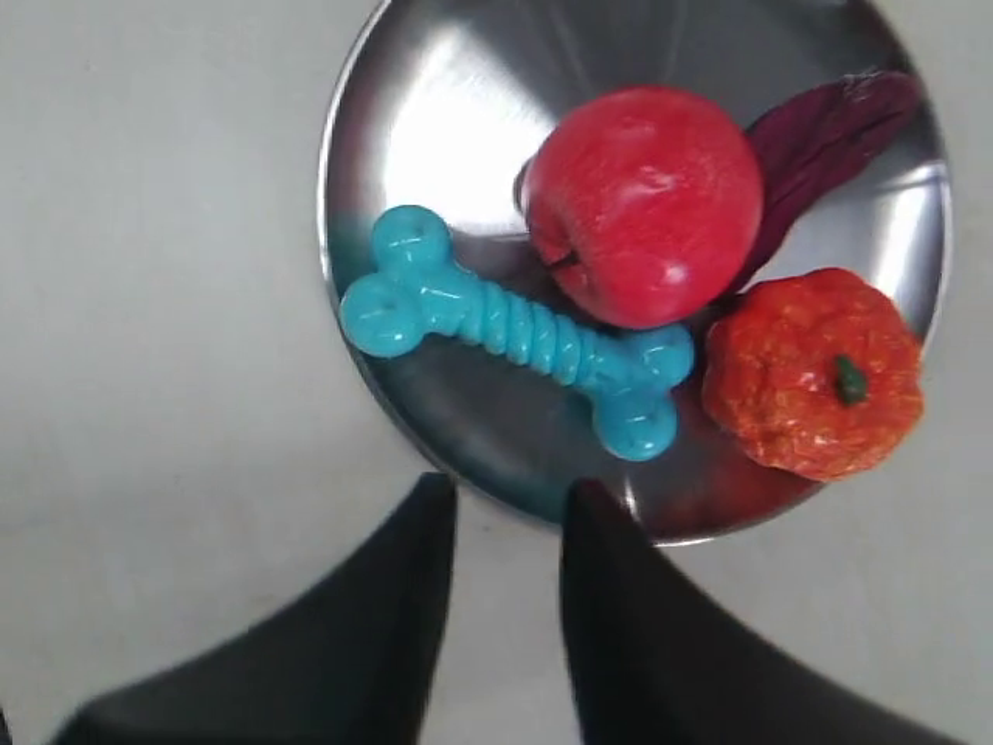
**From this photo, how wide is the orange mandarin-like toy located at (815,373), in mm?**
I'd estimate 80 mm.

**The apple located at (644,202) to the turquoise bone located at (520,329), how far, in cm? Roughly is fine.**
Around 7 cm.

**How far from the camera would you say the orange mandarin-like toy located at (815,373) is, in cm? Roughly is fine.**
Roughly 29 cm from the viewpoint.

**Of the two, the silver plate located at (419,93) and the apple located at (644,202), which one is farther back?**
The farther one is the silver plate.

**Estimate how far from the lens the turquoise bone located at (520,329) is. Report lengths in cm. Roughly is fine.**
The camera is 29 cm from the turquoise bone located at (520,329).

